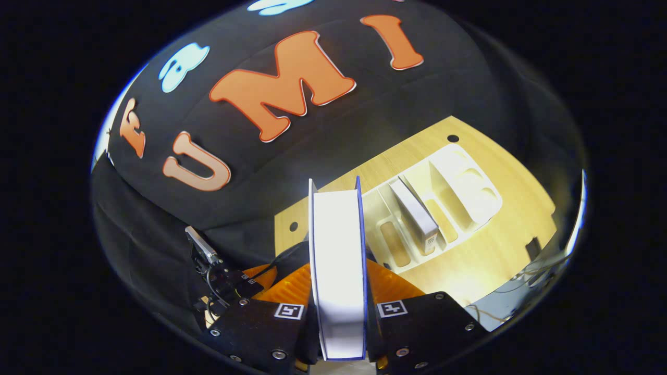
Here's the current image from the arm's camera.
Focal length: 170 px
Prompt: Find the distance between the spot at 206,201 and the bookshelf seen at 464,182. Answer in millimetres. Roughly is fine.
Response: 871 millimetres

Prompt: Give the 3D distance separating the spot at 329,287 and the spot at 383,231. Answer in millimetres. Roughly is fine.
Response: 471 millimetres

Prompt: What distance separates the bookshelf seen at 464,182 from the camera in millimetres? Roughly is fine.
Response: 323 millimetres

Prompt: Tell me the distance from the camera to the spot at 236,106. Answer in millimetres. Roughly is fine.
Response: 352 millimetres

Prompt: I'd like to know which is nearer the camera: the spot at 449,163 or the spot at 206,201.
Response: the spot at 449,163

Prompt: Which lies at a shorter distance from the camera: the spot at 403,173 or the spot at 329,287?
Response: the spot at 329,287

